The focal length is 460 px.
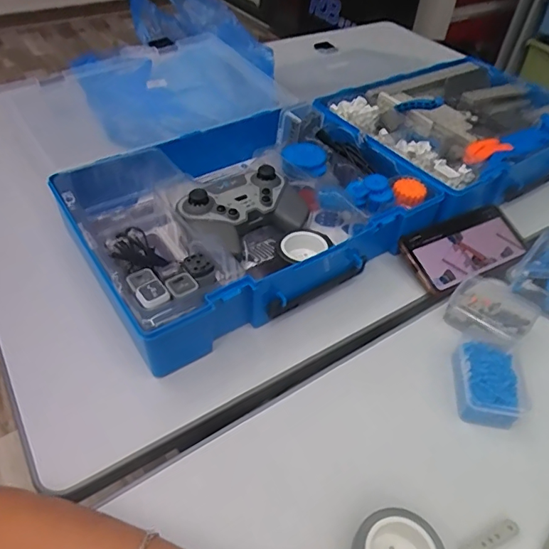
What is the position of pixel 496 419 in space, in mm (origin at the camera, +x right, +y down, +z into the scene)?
(186, 122, 396)

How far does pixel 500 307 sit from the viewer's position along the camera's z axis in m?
0.468

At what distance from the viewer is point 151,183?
0.573 meters

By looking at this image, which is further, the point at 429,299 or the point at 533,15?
the point at 533,15

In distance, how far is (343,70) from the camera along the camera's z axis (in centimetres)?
101.8

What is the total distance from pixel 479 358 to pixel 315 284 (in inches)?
6.43

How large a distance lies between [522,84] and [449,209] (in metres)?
0.374

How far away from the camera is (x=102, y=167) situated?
1.702 feet

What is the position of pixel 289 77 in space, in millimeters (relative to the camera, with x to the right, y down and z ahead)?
(31, -415, 970)

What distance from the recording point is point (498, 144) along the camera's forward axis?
604 millimetres

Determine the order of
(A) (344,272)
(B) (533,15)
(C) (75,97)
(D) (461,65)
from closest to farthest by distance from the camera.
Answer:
(A) (344,272) < (C) (75,97) < (D) (461,65) < (B) (533,15)

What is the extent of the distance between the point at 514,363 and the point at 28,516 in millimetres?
394

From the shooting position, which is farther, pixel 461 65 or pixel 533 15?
pixel 533 15

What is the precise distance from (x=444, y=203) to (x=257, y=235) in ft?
0.704

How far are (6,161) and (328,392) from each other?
68.6 centimetres

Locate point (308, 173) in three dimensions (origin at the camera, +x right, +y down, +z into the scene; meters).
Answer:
(0.041, -0.123, 0.559)

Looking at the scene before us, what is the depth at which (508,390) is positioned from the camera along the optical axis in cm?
40.3

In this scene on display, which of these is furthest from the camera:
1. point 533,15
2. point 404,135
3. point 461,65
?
point 533,15

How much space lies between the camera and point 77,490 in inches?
13.55

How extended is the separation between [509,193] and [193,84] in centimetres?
47.7

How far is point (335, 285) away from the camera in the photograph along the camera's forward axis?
486mm

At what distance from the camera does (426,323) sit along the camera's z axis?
1.552 feet

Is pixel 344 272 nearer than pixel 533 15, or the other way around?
pixel 344 272
